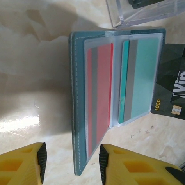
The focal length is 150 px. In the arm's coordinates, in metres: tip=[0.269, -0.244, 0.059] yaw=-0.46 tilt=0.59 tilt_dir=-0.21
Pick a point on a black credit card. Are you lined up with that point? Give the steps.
Black credit card: at (178, 82)
Spot straight below the gripper: (43, 120)
Error right in the picture ≈ 0.145 m
Error up in the picture ≈ 0.024 m
Picture right, in the arm's axes = (cos(yaw), sin(yaw)) = (cos(-0.46), sin(-0.46)) = (0.896, -0.444)
Picture up, in the arm's axes = (-sin(yaw), cos(yaw)) = (0.444, 0.896)
Move = error right * picture right + error up * picture up = 0.145 * (0.896, -0.444) + 0.024 * (0.444, 0.896) = (0.141, -0.043) m
New position = tip + move = (0.269, -0.244) + (0.141, -0.043) = (0.410, -0.287) m
Length of the move = sqrt(0.141^2 + (-0.043)^2) = 0.147 m
Lined up (within 0.02 m)? 0.147 >= 0.02, so no
